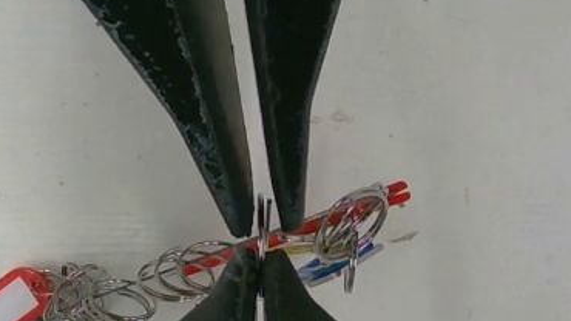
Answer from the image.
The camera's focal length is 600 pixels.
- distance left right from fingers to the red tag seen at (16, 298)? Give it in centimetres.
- Maybe 10.7 cm left.
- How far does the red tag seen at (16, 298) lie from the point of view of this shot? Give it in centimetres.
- Its depth is about 25.7 cm.
